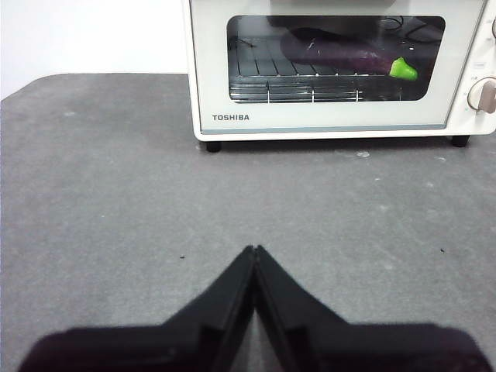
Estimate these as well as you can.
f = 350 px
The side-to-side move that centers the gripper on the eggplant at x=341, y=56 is 9.2 cm to the right.
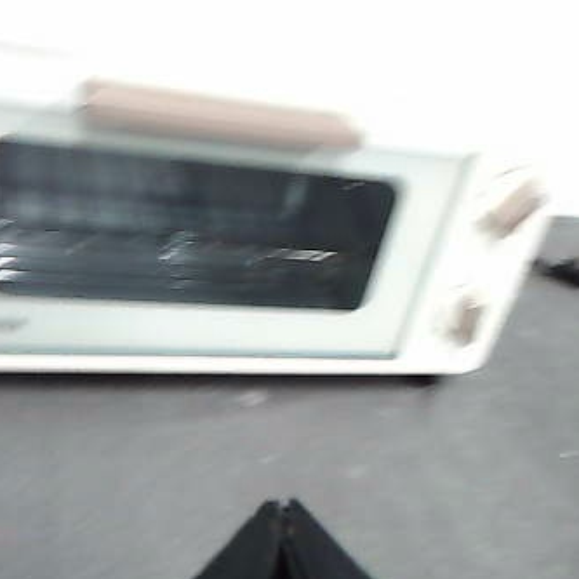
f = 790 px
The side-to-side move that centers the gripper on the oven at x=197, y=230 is 4.7 cm to the left.
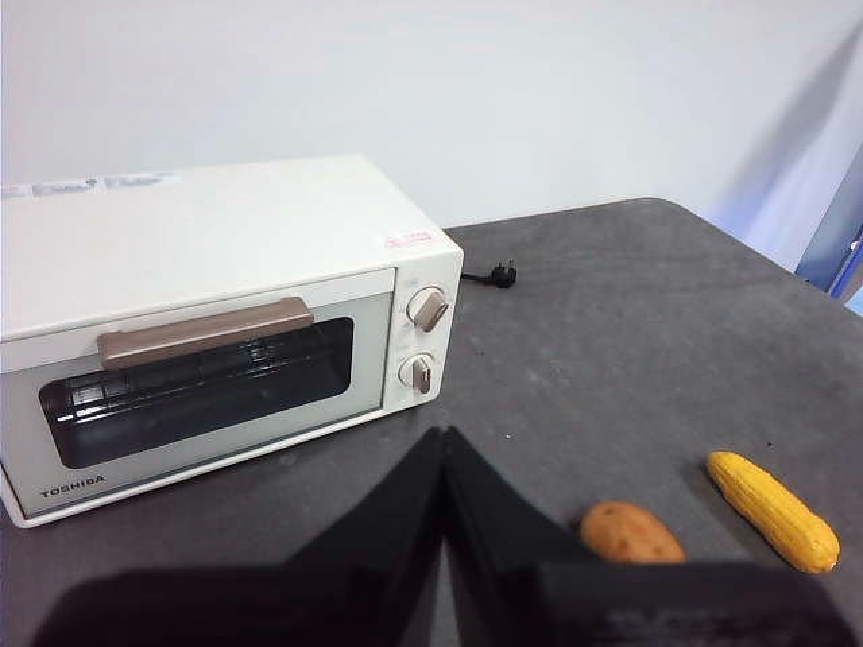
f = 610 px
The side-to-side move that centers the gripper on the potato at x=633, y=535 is 15.0 cm to the right.
